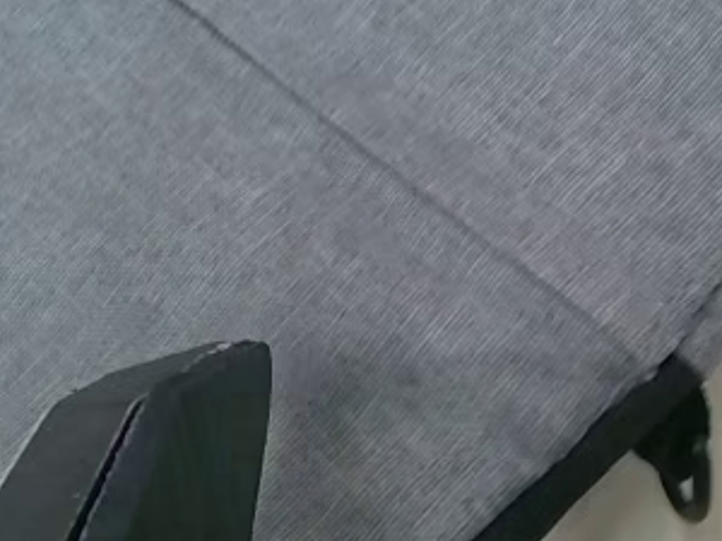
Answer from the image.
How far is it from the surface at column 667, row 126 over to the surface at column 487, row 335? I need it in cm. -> 3.2 centimetres
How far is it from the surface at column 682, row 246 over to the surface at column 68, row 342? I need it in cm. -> 7.8 centimetres
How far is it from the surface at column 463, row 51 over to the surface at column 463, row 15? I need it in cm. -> 0.5 centimetres
